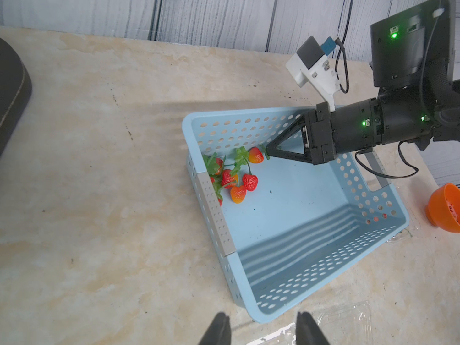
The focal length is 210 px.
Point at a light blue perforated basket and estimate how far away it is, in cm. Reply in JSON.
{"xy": [312, 220], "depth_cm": 34.4}
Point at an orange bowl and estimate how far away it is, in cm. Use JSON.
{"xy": [450, 214], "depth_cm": 44.3}
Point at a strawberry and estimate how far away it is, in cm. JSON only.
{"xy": [255, 156], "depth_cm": 31.4}
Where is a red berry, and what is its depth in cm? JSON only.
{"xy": [249, 179], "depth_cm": 29.3}
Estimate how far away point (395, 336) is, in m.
0.35
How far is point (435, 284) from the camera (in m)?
0.44
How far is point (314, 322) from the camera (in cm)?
8.4
